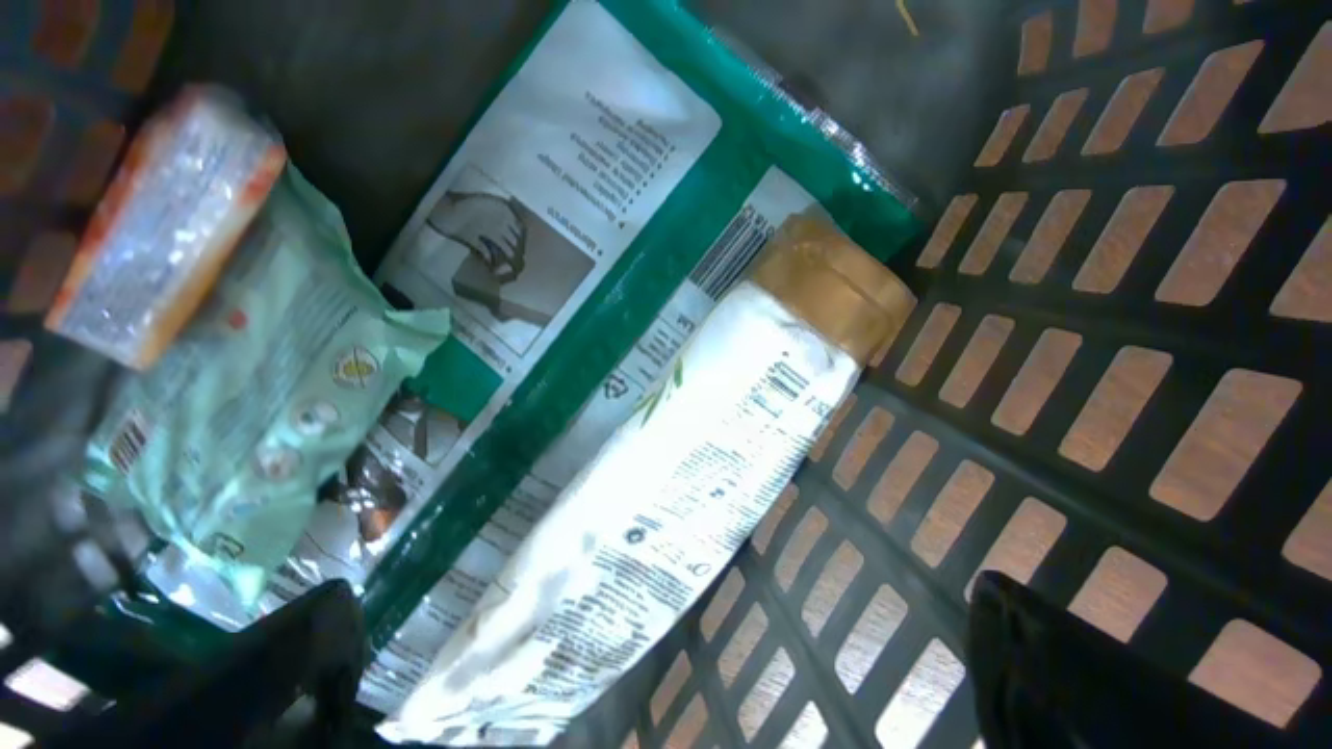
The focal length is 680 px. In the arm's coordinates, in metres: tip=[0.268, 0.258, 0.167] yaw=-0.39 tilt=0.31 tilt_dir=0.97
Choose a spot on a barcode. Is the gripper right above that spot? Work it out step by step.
Barcode: pixel (746, 236)
Going straight down, the gripper lands at: (639, 411)
Error right in the image ≈ 0.035 m
Error up in the image ≈ 0.059 m
Image right, in the arm's axes = (cos(yaw), sin(yaw)) = (cos(-0.39), sin(-0.39)) = (0.925, -0.380)
Image up, in the arm's axes = (-sin(yaw), cos(yaw)) = (0.380, 0.925)
Move = error right * image right + error up * image up = 0.035 * (0.925, -0.380) + 0.059 * (0.380, 0.925) = (0.055, 0.041) m
Goal = tip + move = (0.268, 0.258) + (0.055, 0.041) = (0.323, 0.299) m
Length of the move = sqrt(0.055^2 + 0.041^2) = 0.069 m
Lined up (within 0.02 m)? 0.069 >= 0.02, so no
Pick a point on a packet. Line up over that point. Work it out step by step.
Packet: pixel (229, 429)
Going straight down, the gripper lands at: (639, 411)
Error right in the image ≈ -0.122 m
Error up in the image ≈ 0.001 m
Image right, in the arm's axes = (cos(yaw), sin(yaw)) = (cos(-0.39), sin(-0.39)) = (0.925, -0.380)
Image up, in the arm's axes = (-sin(yaw), cos(yaw)) = (0.380, 0.925)
Move = error right * image right + error up * image up = -0.122 * (0.925, -0.380) + 0.001 * (0.380, 0.925) = (-0.112, 0.047) m
Goal = tip + move = (0.268, 0.258) + (-0.112, 0.047) = (0.156, 0.305) m
Length of the move = sqrt((-0.112)^2 + 0.047^2) = 0.121 m
Lined up before the move (within 0.02 m)? 0.121 >= 0.02, so no
